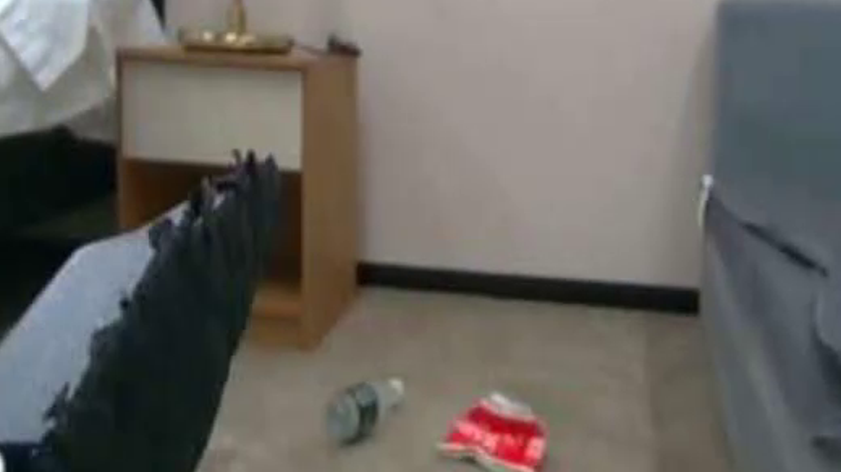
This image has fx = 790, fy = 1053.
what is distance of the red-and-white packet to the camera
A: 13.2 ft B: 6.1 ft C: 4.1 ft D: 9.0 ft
C
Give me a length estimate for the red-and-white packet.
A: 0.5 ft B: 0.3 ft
A
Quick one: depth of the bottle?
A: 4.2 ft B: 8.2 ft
A
